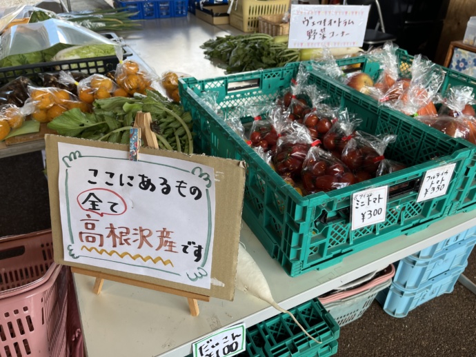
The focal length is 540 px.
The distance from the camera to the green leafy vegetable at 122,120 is 124.1cm.
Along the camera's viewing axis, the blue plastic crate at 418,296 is 154.1cm out.
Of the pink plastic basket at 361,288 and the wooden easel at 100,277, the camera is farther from the pink plastic basket.
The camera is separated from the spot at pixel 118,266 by 93.1cm.
